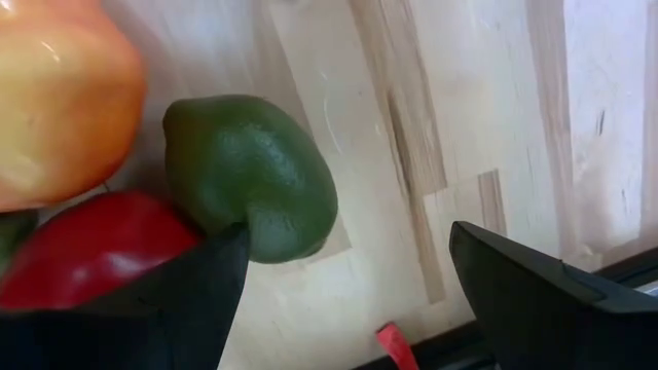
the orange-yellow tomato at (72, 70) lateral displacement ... Left: 3.2 in
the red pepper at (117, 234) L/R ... Left
